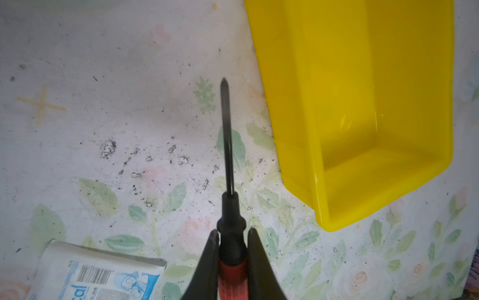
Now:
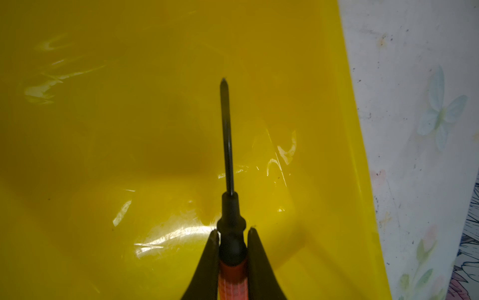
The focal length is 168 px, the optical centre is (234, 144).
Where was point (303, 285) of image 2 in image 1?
[382, 157]
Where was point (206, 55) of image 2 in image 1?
out of view
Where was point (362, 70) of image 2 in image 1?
hidden
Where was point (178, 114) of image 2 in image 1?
[330, 25]
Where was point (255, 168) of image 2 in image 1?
[359, 75]
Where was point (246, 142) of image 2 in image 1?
[358, 55]
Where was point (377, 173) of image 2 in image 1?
hidden
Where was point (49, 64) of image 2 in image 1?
out of view
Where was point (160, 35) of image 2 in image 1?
out of view
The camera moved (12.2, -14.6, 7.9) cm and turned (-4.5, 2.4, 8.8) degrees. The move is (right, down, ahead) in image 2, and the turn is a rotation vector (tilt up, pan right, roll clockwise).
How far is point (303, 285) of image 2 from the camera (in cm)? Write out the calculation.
Same point in image 1: (382, 157)
Lens distortion: small, but non-square pixels can throw off triangulation
Depth ≈ 14.6 cm
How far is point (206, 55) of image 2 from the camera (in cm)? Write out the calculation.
Same point in image 1: out of view, so can't triangulate
Depth ≈ 11.2 cm
